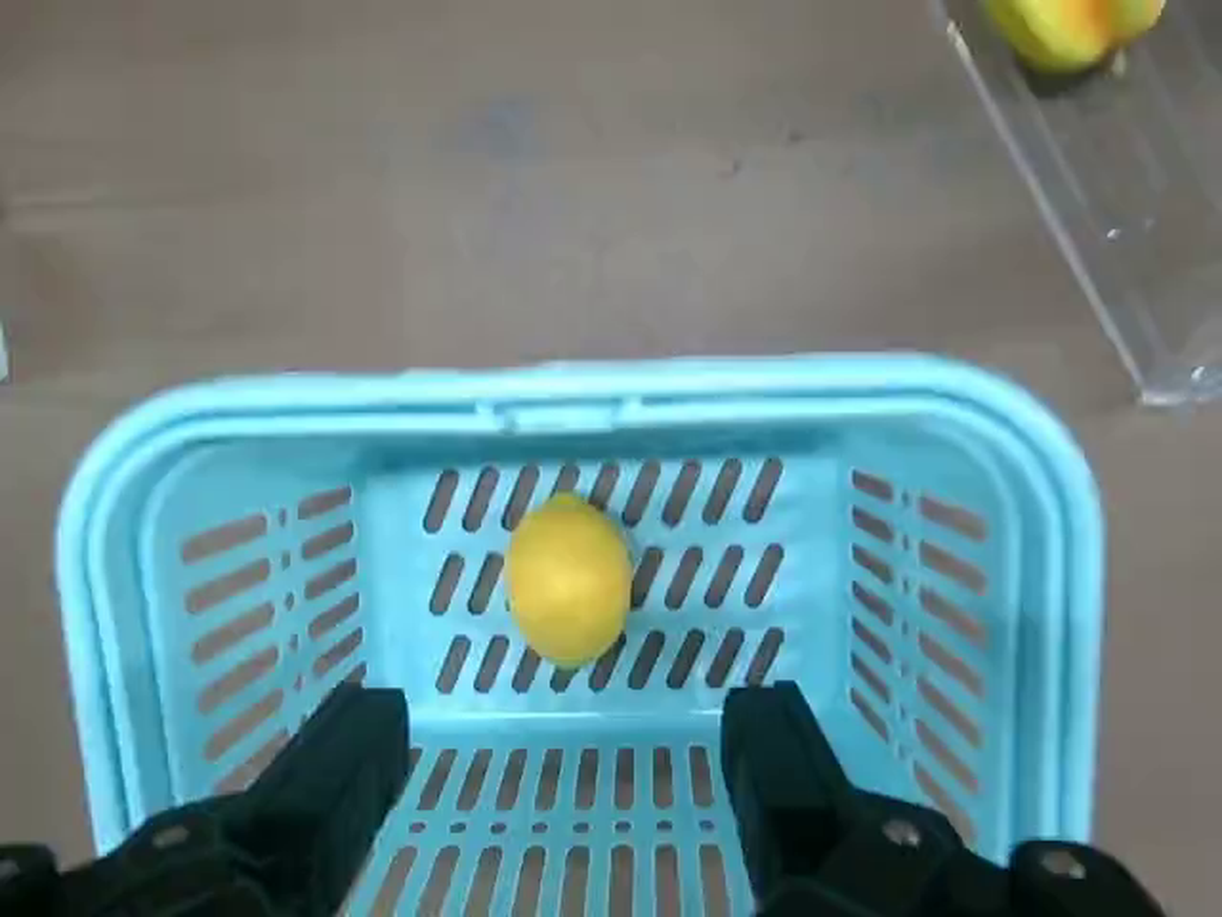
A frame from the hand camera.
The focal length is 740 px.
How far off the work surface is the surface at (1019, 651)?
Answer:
16.5 centimeters
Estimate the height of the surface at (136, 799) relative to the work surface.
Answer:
17.9 centimeters
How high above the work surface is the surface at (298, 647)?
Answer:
8.4 centimeters
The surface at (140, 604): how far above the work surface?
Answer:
16.9 centimeters
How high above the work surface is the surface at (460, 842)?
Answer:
9.6 centimeters
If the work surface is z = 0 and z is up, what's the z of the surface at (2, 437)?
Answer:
0.0 centimeters
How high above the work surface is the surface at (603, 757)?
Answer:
3.4 centimeters
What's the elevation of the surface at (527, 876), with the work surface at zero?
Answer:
11.2 centimeters
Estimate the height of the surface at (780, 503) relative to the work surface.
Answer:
0.0 centimeters
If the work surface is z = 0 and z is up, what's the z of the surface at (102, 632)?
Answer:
18.0 centimeters
